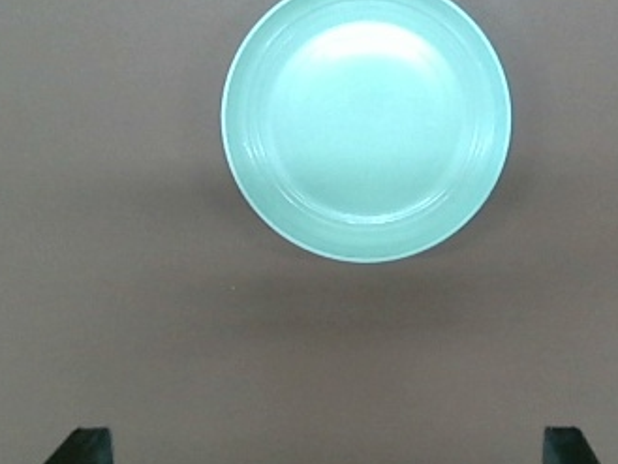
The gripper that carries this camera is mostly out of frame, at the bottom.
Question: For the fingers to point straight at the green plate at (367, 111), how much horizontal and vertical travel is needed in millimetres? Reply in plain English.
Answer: The alignment correction needed for the green plate at (367, 111) in the gripper's own frame is 4 mm to the right and 71 mm up.

